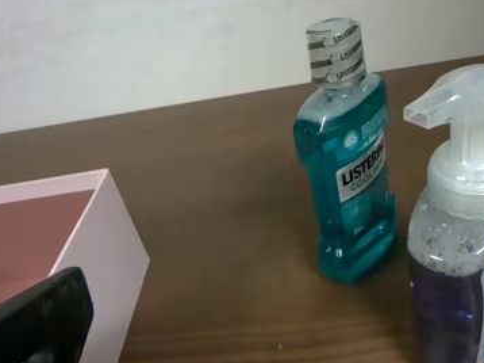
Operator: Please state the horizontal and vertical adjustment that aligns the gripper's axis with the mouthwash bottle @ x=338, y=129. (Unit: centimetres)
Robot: Right by 2.1 centimetres, down by 3.3 centimetres.
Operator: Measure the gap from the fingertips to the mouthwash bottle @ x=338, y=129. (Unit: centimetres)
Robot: 16.2 centimetres.
